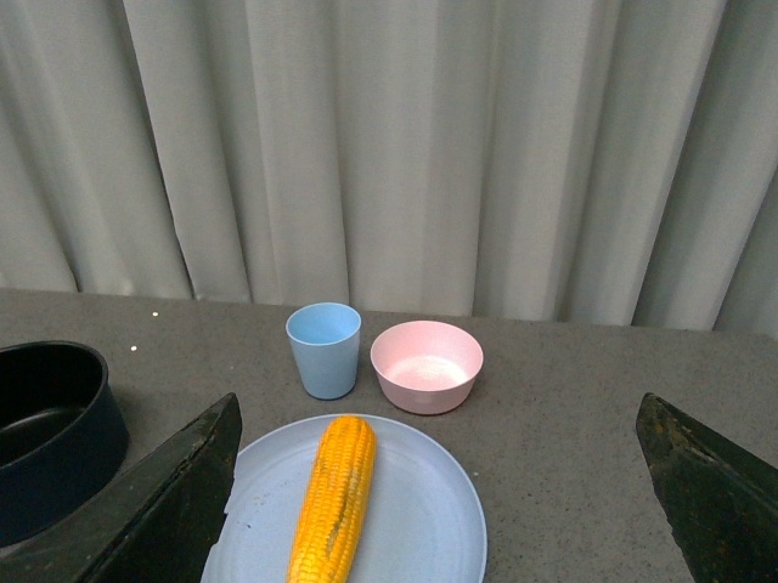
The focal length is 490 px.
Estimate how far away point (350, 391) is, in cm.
52.9
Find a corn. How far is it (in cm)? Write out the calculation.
Position in the image: (333, 498)
Edges: (305, 495), (367, 511)
Span in the image = √((367 - 305)² + (511 - 495)²) = 64 px
Real span ≈ 4.8 cm
Distance = focal length × real span / span in the image = 490 × 4.8 / 64 = 36.8 cm
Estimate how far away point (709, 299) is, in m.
0.61
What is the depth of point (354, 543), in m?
0.34
